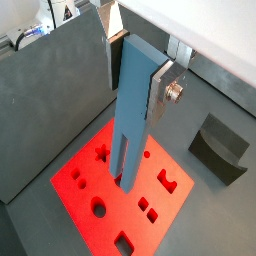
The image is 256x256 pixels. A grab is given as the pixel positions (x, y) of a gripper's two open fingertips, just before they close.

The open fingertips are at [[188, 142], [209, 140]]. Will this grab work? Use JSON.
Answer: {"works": true}

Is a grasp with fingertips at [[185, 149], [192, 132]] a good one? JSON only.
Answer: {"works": false, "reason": "off_balance"}

